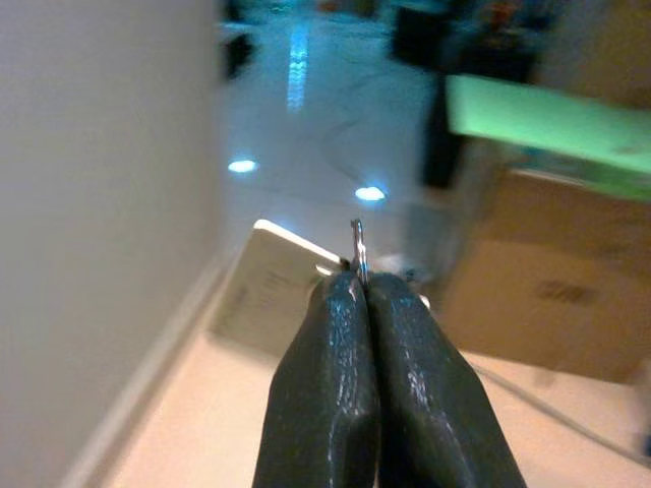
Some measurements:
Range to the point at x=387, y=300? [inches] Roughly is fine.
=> 3 inches.
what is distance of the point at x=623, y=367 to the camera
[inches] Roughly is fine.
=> About 39 inches from the camera.
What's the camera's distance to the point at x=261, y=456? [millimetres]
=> The point at x=261, y=456 sits about 59 millimetres away.
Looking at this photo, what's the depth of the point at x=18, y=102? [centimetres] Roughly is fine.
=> Depth: 42 centimetres.
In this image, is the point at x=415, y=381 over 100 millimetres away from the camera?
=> no
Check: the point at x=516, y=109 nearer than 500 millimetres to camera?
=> no
